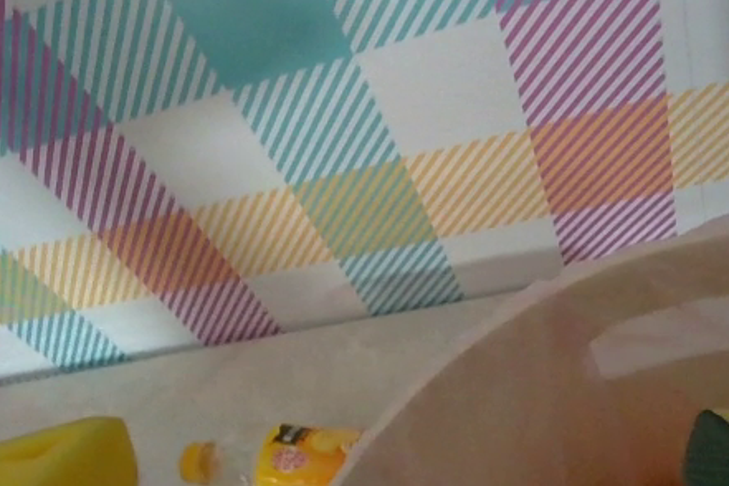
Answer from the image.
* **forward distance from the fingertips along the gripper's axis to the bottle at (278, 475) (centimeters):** 24
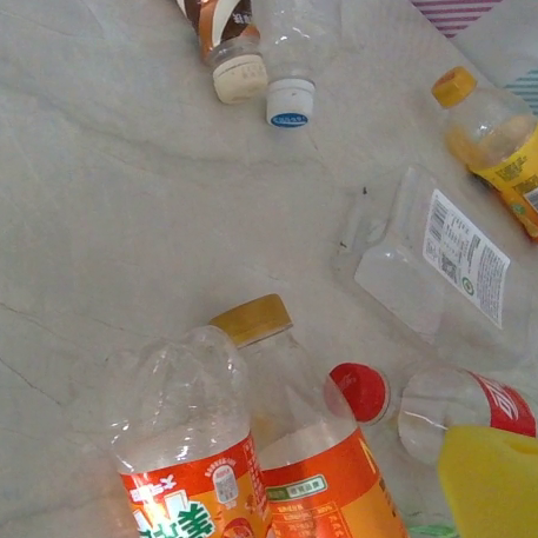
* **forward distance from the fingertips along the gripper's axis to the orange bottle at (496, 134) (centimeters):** 34
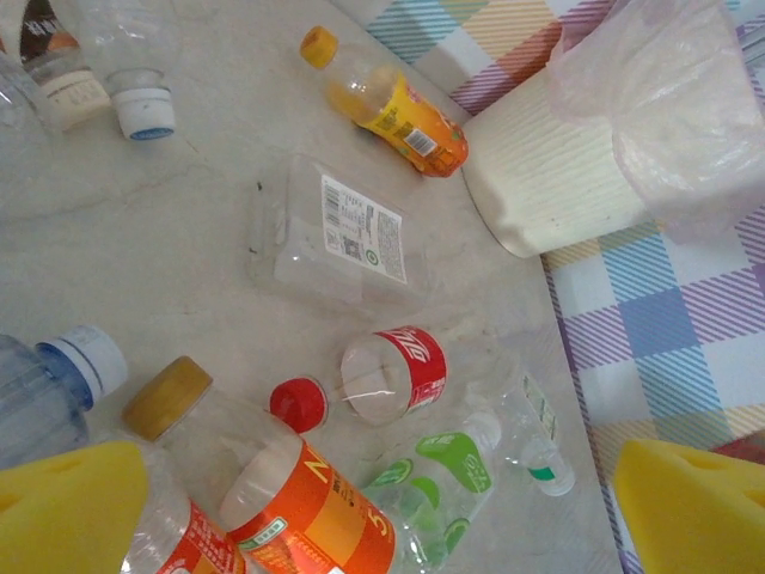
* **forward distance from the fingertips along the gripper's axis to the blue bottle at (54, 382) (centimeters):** 7
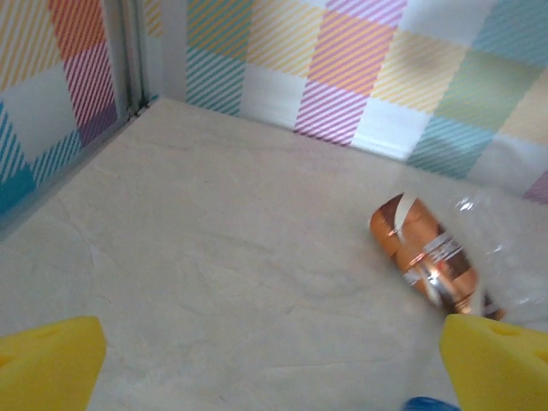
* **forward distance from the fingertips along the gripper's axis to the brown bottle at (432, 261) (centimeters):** 18
